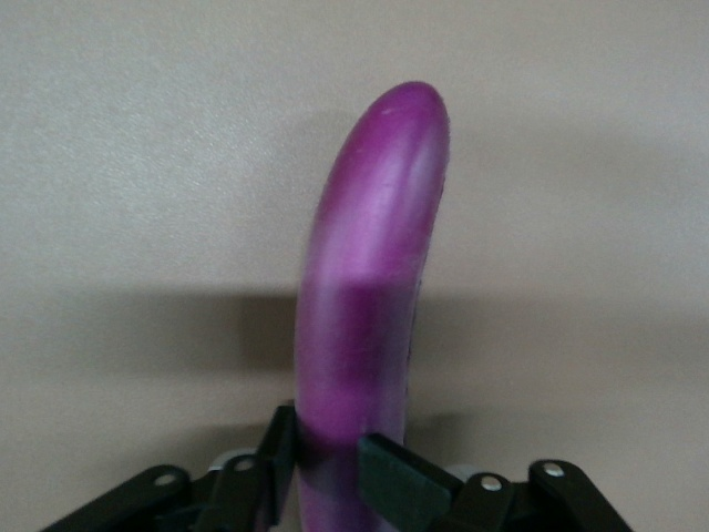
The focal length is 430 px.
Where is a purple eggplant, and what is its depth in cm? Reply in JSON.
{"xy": [370, 237], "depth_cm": 12.5}
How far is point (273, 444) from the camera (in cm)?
13.2
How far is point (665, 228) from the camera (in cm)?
20.9
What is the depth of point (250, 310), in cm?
16.1
